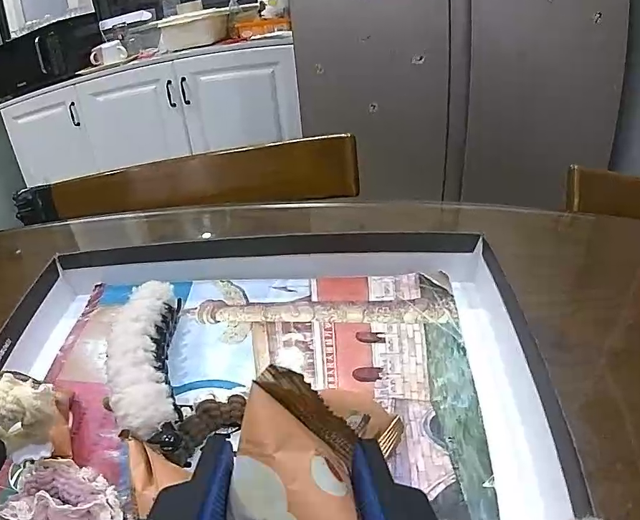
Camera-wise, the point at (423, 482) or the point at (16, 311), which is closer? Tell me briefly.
The closer one is the point at (423, 482).
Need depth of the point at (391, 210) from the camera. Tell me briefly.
The point at (391, 210) sits about 395 mm away.
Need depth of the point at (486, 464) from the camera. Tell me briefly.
Around 175 mm.
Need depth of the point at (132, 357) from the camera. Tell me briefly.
Somewhere near 193 mm.
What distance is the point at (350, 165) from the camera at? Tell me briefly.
472 mm, roughly.
